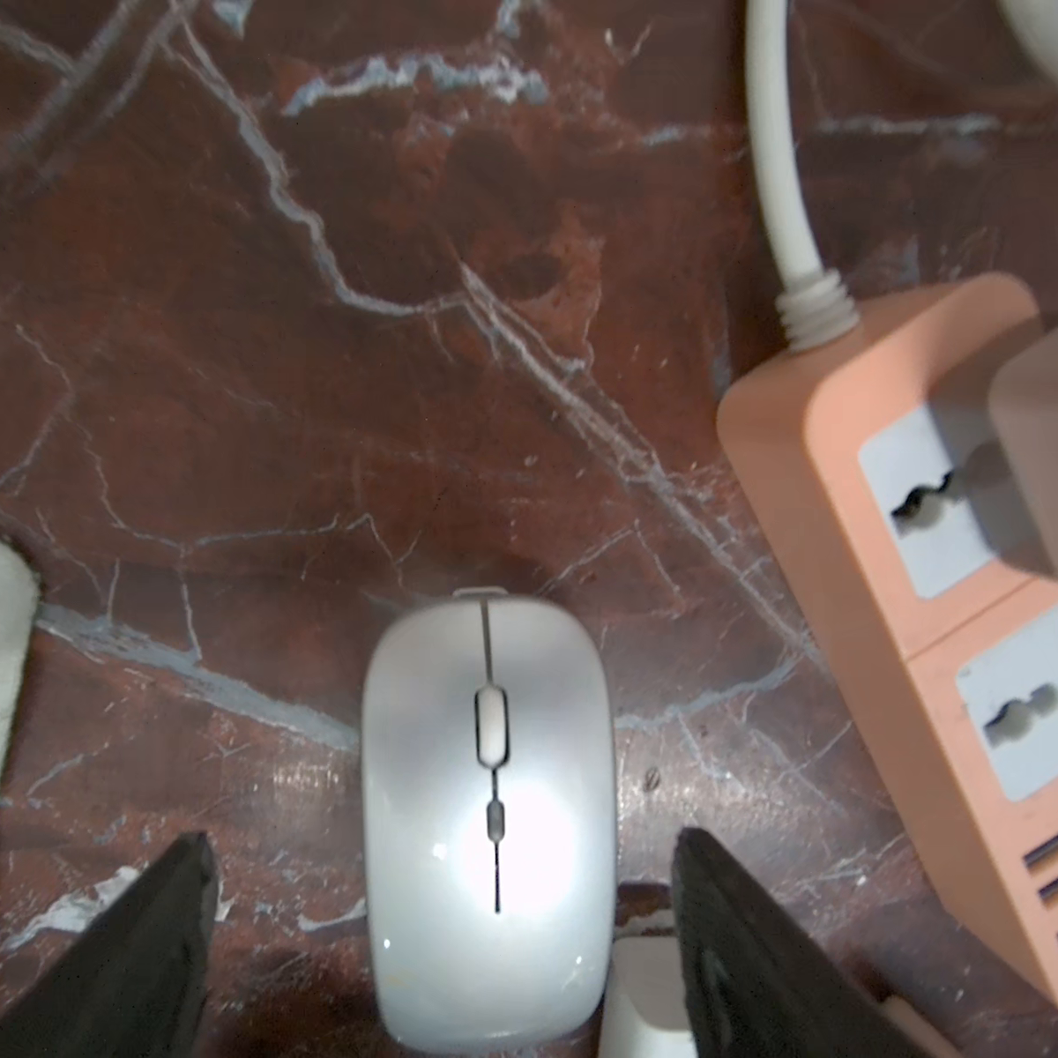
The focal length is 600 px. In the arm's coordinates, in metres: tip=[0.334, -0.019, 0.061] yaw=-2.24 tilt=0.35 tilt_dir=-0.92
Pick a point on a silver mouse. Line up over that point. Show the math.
Silver mouse: pixel (487, 806)
Spot straight below the gripper: (430, 767)
Error right in the image ~ 0.012 m
Error up in the image ~ -0.008 m
Image right, in the arm's axes = (cos(yaw), sin(yaw)) = (cos(-2.24), sin(-2.24)) = (-0.620, -0.784)
Image up, in the arm's axes = (-sin(yaw), cos(yaw)) = (0.784, -0.620)
Move = error right * image right + error up * image up = 0.012 * (-0.620, -0.784) + (-0.008) * (0.784, -0.620) = (-0.014, -0.004) m
New position = tip + move = (0.334, -0.019) + (-0.014, -0.004) = (0.320, -0.023) m
Length of the move = sqrt((-0.014)**2 + (-0.004)**2) = 0.015 m
Lined up before the move (within 0.02 m)? 0.015 < 0.02, so yes
